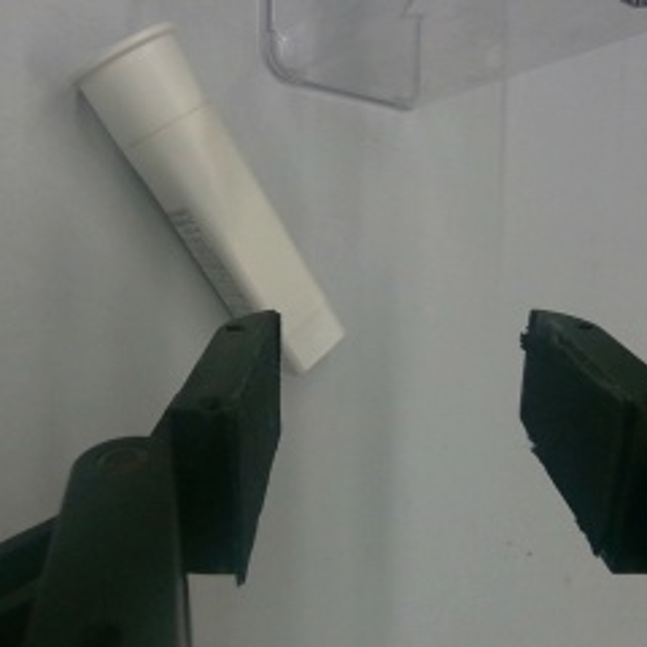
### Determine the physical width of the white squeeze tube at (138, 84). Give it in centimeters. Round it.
2 centimeters.

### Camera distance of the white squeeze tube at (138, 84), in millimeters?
124 millimeters.

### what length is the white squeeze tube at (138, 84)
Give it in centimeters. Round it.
9 centimeters.

